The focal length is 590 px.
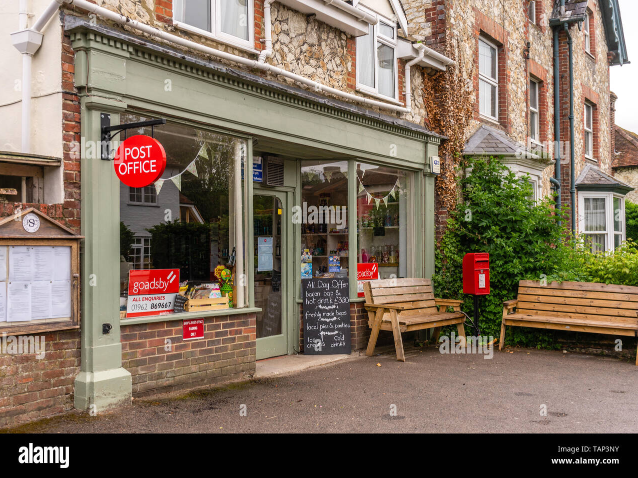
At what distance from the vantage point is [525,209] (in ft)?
32.9

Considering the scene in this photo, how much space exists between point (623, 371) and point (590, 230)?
9.24m

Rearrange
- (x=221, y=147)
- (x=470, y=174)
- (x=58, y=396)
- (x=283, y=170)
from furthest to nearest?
(x=470, y=174) → (x=283, y=170) → (x=221, y=147) → (x=58, y=396)

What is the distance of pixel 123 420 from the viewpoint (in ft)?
17.0

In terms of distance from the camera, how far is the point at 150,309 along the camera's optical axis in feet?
20.3

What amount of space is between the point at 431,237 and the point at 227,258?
4432mm

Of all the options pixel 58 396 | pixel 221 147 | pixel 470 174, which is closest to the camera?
pixel 58 396

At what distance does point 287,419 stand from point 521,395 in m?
2.68

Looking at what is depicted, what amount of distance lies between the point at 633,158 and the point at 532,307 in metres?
21.7

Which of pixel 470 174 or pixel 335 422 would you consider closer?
pixel 335 422

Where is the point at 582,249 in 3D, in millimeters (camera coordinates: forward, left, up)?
(11456, -5115, -209)

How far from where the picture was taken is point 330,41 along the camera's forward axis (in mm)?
8500

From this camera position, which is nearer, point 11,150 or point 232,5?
point 11,150

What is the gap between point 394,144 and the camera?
9696 mm

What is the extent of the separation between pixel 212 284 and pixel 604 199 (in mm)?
12838

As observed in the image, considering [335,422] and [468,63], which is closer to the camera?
[335,422]

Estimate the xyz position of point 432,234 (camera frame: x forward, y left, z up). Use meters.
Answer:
(10.37, -1.99, 0.07)

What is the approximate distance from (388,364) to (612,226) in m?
10.9

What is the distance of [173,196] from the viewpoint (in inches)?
255

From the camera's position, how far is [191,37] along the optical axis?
653 centimetres

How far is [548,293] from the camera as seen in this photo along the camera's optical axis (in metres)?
9.38

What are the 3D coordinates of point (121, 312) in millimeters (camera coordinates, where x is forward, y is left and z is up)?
(5894, 1972, -733)

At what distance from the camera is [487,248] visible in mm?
9994
